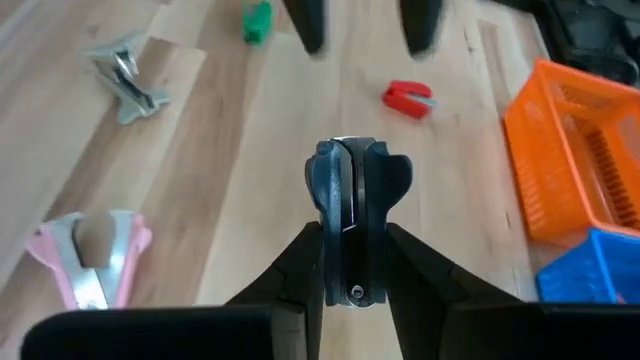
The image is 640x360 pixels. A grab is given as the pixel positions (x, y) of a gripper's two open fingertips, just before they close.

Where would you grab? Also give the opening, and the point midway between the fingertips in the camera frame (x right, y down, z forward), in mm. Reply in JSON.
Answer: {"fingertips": [[401, 126], [409, 77]], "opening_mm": 62, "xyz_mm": [68, -69, 280]}

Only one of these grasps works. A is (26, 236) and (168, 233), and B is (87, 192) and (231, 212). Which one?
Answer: A

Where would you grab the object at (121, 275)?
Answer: [[73, 332], [120, 195]]

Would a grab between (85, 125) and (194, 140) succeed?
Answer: No

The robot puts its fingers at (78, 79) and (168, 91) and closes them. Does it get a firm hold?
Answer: Yes

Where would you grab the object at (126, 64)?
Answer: [[87, 73], [164, 82]]

